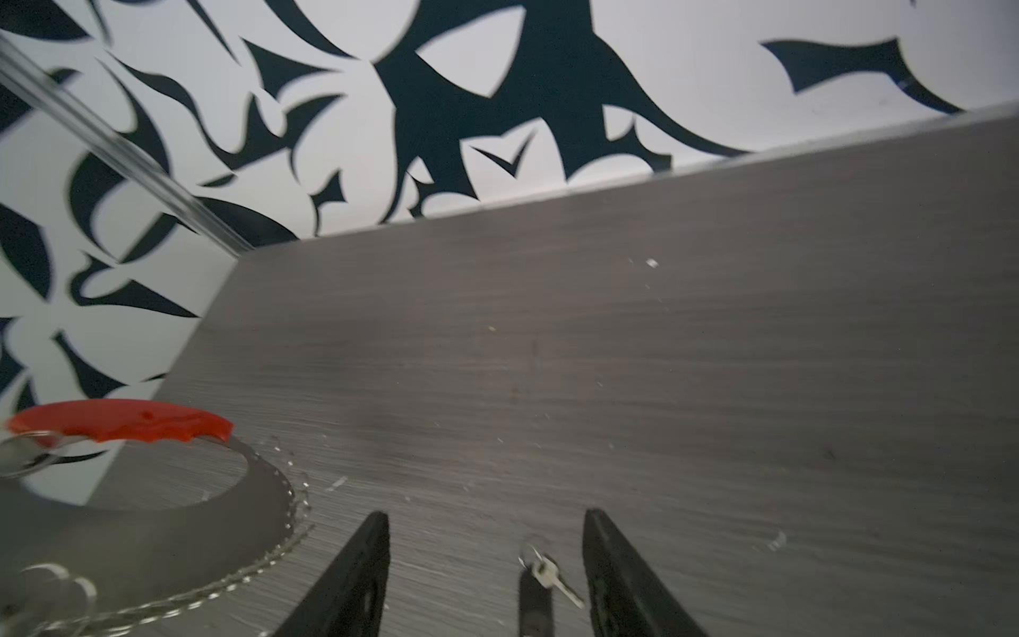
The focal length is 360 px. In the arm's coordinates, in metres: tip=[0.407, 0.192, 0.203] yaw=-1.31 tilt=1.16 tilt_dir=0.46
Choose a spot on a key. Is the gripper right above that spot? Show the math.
Key: at (543, 569)
Going straight down, the gripper lands at: (599, 575)
Error right in the picture ≈ -0.037 m
Error up in the picture ≈ 0.004 m
Picture right, in the arm's axes = (cos(yaw), sin(yaw)) = (cos(-1.31), sin(-1.31)) = (0.258, -0.966)
Picture up, in the arm's axes = (-sin(yaw), cos(yaw)) = (0.966, 0.258)
Move = error right × picture right + error up × picture up = -0.037 × (0.258, -0.966) + 0.004 × (0.966, 0.258) = (-0.006, 0.037) m
Target = tip + move = (0.407, 0.192) + (-0.006, 0.037) = (0.401, 0.229) m
Distance to move = √((-0.006)² + 0.037²) = 0.037 m
Lined up (within 0.02 m)? 0.037 ≥ 0.02, so no
